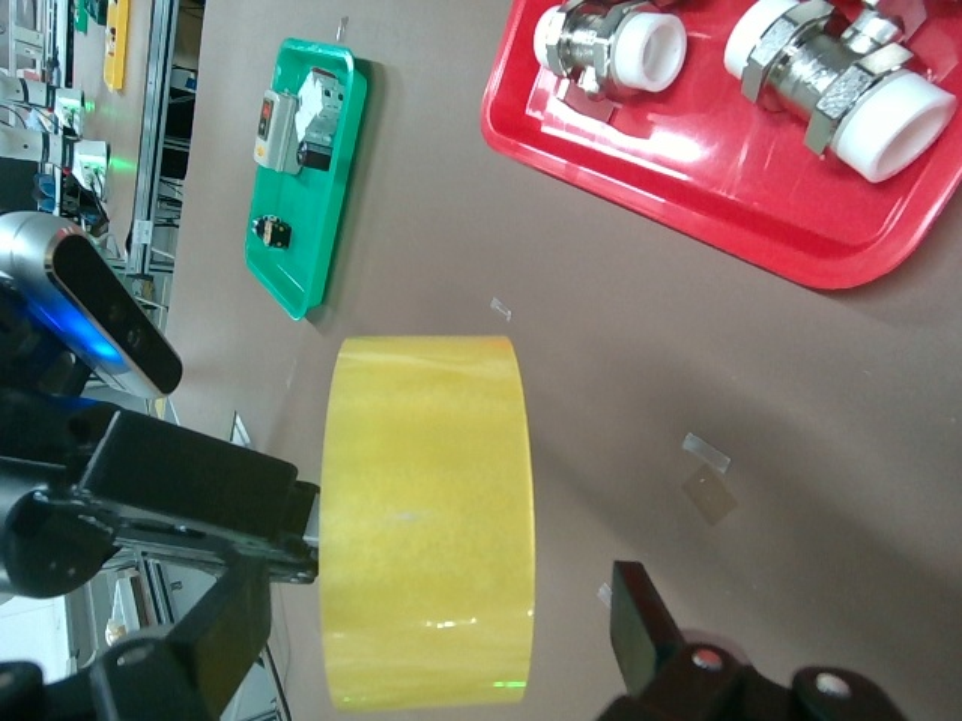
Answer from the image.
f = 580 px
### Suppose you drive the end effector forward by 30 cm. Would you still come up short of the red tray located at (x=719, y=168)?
No

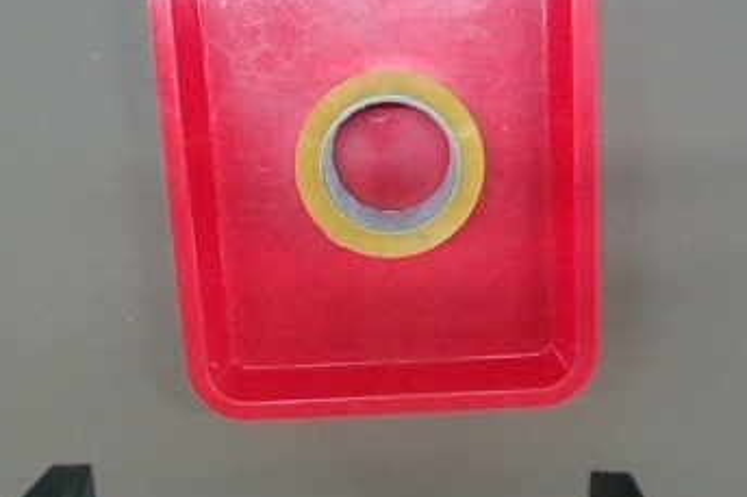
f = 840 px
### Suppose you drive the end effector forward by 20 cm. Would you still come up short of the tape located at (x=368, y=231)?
Yes

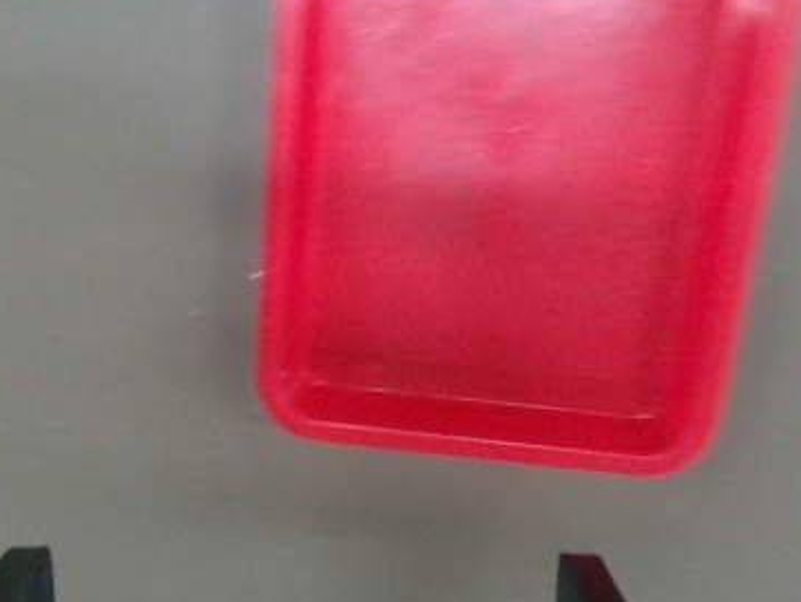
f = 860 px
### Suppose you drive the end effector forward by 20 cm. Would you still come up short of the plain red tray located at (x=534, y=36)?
Yes

